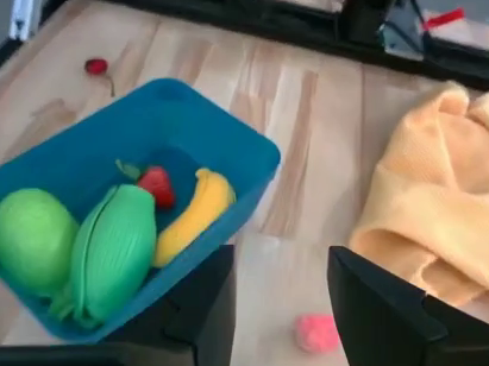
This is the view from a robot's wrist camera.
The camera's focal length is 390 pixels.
1. Suppose you stand behind the camera facing the same way. Which shoulder, left or right, is the teal tupperware farther from?
Right.
2. With the gripper at the image centre, which of its sides is less likely to bump the teal tupperware, right or left?
Right.
